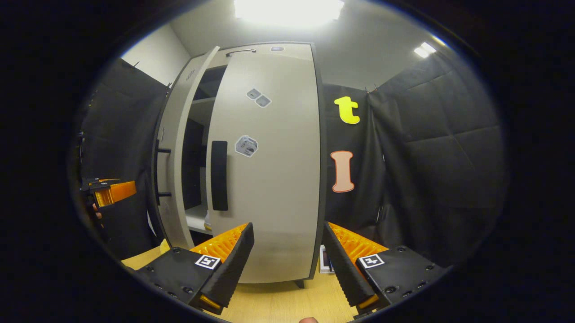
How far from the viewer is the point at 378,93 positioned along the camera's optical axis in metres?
0.81

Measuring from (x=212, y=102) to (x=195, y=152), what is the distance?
12.26 inches

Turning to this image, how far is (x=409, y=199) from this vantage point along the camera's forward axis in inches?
24.70

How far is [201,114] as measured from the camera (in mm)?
445

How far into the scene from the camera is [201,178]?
601 millimetres

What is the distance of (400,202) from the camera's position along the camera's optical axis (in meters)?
0.70

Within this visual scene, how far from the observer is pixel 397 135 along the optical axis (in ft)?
2.33

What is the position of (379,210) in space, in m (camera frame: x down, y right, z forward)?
(0.396, 0.700, 0.895)

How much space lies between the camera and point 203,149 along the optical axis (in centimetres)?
59.9

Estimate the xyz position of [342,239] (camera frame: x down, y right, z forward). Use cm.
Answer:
(7.4, 4.7, 10.3)

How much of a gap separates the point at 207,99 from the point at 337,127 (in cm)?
87.3

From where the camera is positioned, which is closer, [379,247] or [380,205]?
[379,247]

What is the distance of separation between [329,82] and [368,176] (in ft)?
3.00

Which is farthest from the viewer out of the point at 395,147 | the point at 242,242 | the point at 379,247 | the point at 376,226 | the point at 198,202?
the point at 376,226

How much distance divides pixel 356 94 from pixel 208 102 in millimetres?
1107

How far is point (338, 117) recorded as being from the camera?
0.97 meters

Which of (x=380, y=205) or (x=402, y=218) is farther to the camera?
(x=380, y=205)
